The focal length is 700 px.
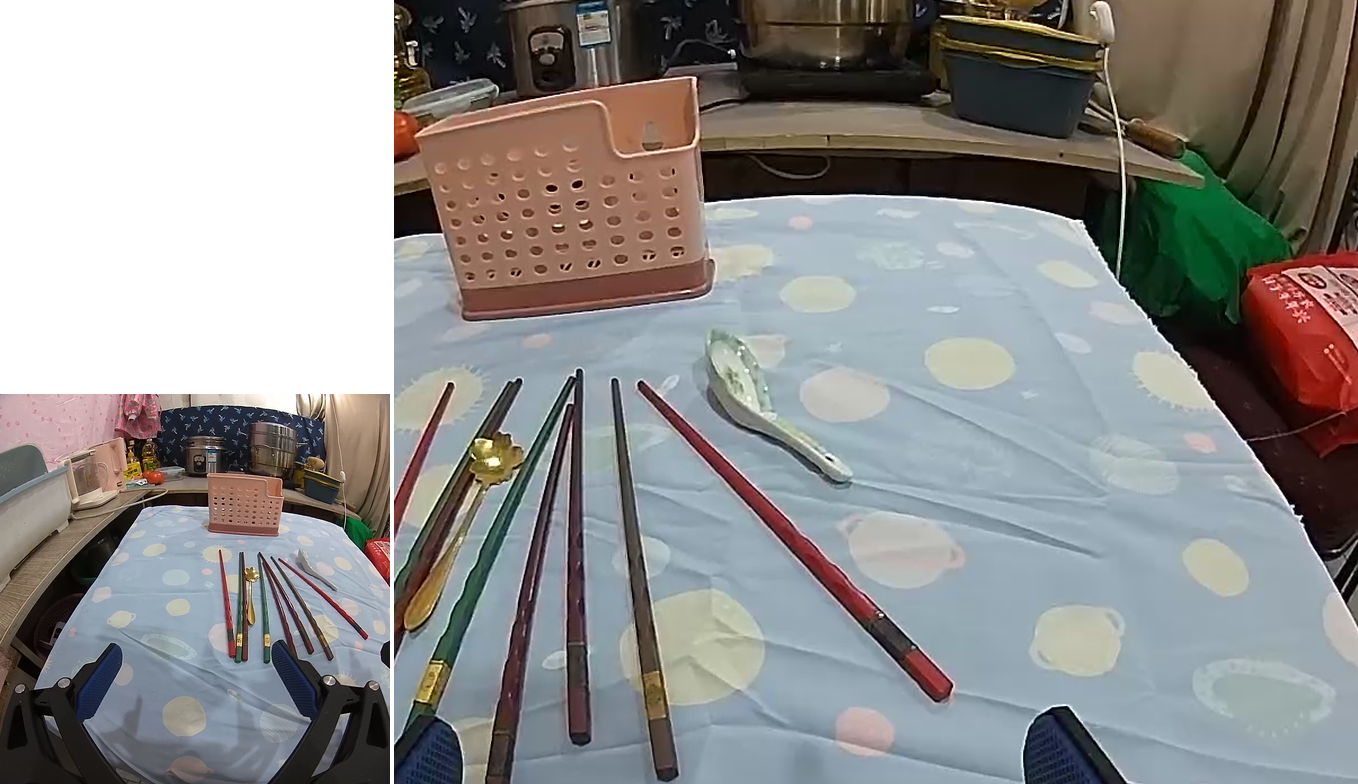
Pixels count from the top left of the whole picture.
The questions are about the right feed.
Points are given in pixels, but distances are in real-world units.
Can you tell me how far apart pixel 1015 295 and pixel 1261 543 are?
24.5cm

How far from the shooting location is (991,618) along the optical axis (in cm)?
25.5

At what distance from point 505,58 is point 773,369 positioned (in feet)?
4.020

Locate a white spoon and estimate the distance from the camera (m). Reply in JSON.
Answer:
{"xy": [760, 412], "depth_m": 0.335}

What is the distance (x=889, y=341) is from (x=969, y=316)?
0.066 meters

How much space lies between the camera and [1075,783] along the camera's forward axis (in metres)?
0.091

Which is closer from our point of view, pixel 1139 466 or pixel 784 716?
pixel 784 716

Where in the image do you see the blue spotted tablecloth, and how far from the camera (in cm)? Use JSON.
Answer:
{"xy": [1024, 583], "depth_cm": 27.1}

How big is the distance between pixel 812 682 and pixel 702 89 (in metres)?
1.017

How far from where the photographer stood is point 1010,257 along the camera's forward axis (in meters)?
0.550

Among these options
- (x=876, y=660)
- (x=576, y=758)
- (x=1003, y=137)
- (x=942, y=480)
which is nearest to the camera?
(x=576, y=758)

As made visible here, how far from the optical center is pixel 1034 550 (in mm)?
287

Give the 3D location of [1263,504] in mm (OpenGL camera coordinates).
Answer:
(208, -48, -327)

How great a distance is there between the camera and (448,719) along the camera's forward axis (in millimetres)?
193

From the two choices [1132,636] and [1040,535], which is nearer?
[1132,636]

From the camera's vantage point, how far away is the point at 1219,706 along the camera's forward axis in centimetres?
22.7

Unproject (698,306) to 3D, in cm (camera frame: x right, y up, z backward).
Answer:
(-11.4, 5.9, -45.1)

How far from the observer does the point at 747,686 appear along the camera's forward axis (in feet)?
0.723

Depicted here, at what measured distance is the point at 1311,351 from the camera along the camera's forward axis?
863 mm
